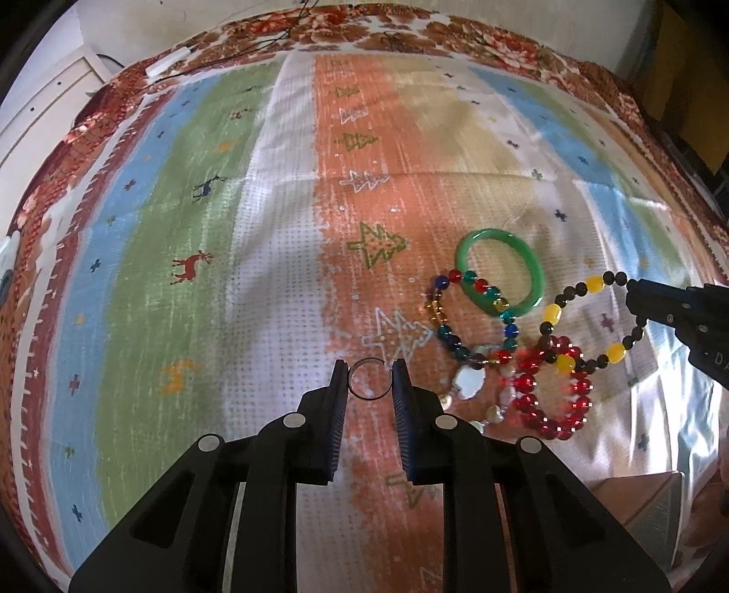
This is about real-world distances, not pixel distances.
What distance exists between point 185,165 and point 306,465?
307mm

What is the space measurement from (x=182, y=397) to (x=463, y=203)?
0.251 meters

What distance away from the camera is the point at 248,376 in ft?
0.479

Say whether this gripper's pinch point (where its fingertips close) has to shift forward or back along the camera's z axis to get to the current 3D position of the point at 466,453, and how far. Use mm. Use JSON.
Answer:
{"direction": "back", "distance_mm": 67}

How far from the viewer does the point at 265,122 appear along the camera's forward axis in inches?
10.37

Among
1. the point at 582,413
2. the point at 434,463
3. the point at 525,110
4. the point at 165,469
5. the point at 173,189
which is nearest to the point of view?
the point at 434,463

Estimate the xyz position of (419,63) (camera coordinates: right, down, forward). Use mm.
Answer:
(96, -453, 384)

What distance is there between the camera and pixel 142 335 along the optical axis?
149mm

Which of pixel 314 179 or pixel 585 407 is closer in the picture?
pixel 585 407

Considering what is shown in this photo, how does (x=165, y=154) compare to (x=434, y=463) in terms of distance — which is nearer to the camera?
(x=434, y=463)

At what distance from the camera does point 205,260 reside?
17.8 centimetres

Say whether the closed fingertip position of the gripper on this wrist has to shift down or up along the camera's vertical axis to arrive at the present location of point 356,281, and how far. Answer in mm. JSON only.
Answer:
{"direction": "up", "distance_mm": 47}

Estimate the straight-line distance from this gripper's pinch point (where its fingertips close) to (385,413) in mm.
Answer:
31

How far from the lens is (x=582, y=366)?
154 mm

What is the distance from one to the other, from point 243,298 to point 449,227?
158 mm

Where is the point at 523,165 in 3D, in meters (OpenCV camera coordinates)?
(0.171, -0.151, 0.251)

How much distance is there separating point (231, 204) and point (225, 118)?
0.612 ft

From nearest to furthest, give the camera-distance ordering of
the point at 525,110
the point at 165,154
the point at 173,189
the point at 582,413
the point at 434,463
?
the point at 434,463 → the point at 582,413 → the point at 173,189 → the point at 165,154 → the point at 525,110

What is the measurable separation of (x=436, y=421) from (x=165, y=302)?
19.0cm

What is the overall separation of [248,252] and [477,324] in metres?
0.163

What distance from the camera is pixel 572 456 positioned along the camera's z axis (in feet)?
0.425

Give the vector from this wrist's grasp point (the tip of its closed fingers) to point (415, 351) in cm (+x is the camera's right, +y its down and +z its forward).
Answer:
(2.7, -0.5, 3.1)

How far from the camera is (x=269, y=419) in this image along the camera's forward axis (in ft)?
0.447

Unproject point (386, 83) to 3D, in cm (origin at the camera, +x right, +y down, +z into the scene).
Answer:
(2.5, -31.9, 32.0)

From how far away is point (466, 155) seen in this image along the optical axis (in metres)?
0.247

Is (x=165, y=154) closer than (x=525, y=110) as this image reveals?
Yes

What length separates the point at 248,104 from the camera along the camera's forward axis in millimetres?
287
